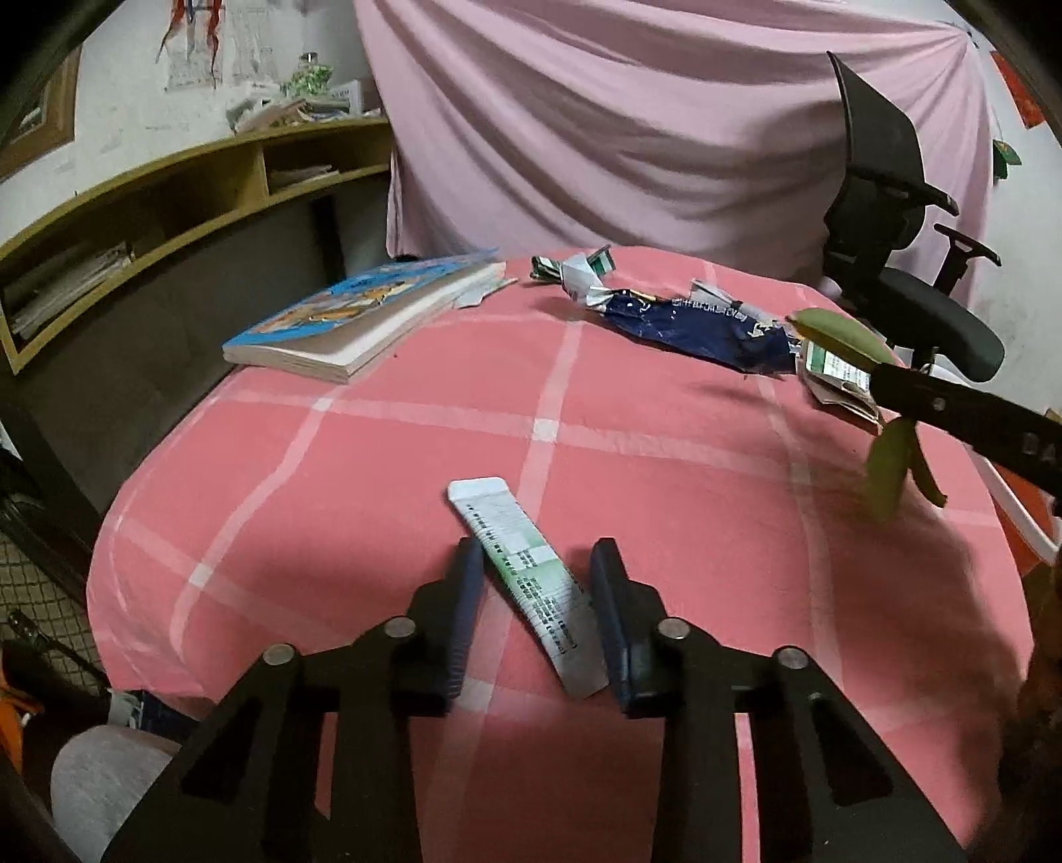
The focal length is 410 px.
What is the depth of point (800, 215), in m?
0.753
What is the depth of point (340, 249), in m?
1.120
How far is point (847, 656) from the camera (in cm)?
8.9
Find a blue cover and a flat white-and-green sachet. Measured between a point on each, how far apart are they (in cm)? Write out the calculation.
Blue cover: at (338, 305), depth: about 24.1 cm
Flat white-and-green sachet: at (524, 565), depth: about 11.4 cm
Difference in the image plane: about 18.3 cm
Depth difference = 24.1 - 11.4 = 12.7 cm
Total distance = sqrt(difference in the image plane^2 + depth difference^2) = sqrt(18.3^2 + 12.7^2) = 22.3 cm
